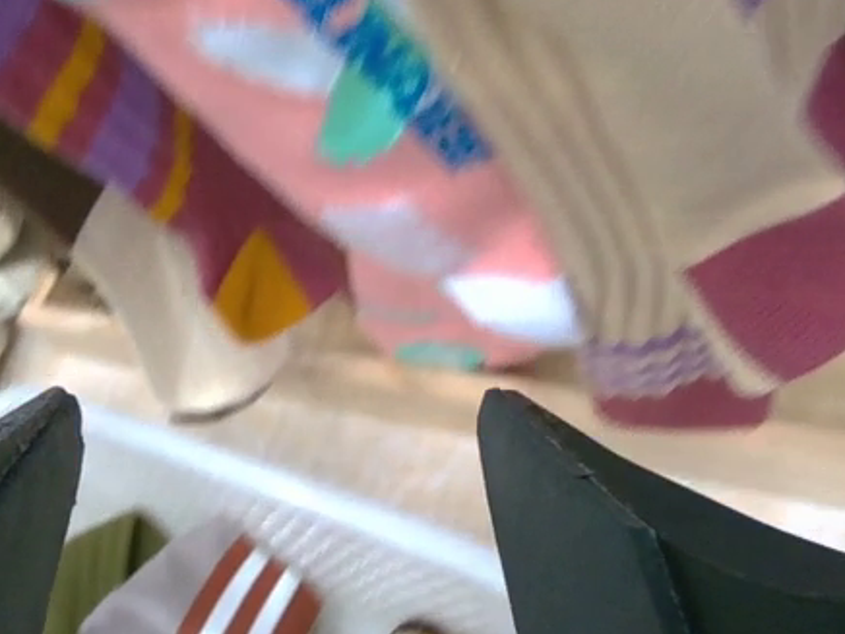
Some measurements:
The pink sock at <340, 70> sits 98 millimeters from the gripper's fingertips.
